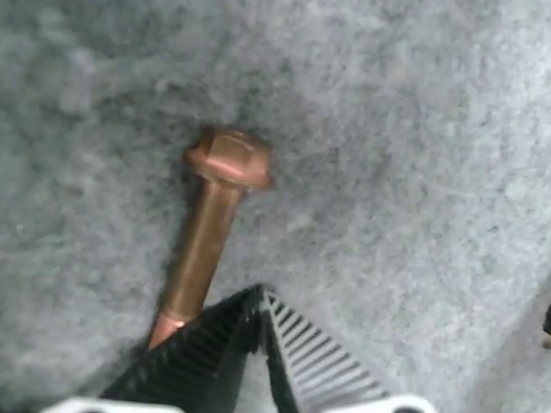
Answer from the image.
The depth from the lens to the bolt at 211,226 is 10.2 cm.
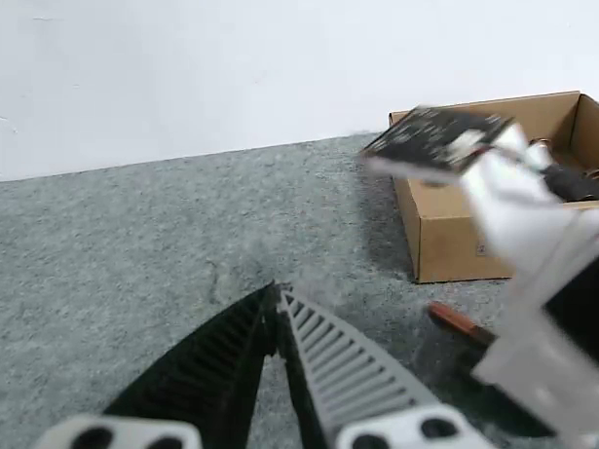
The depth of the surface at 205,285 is 31.1 cm.
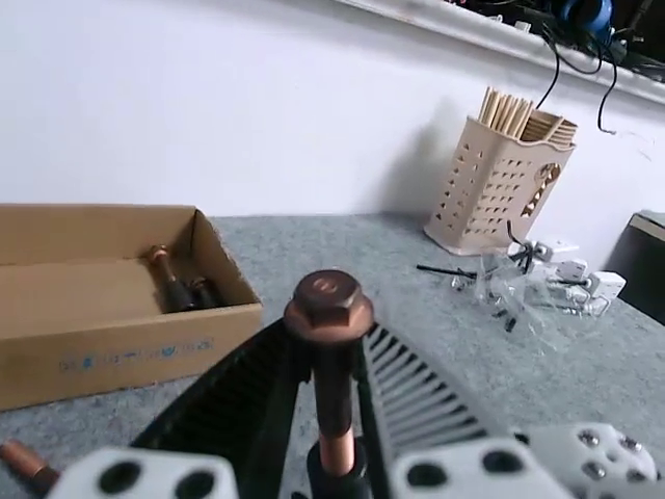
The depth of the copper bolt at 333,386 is 11.9 cm.
